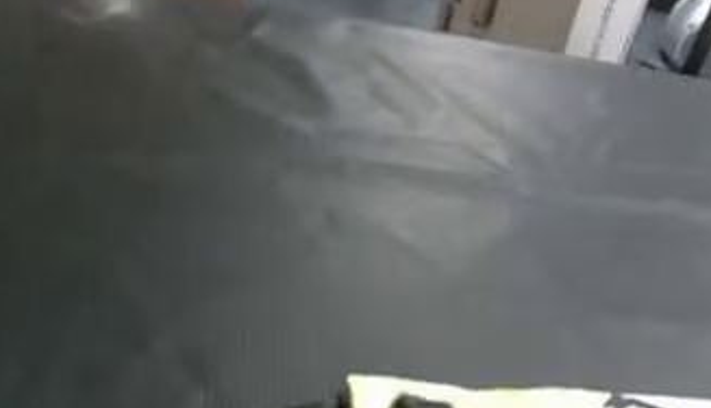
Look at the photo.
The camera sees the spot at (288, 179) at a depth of 34.3 cm.
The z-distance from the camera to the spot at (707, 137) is 46.7 cm.
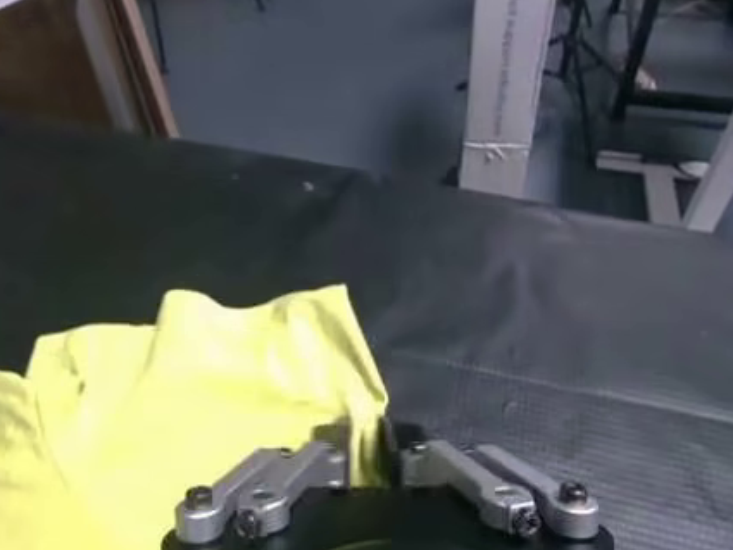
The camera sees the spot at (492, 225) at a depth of 31.8 cm.
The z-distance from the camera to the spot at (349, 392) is 24.9 cm.
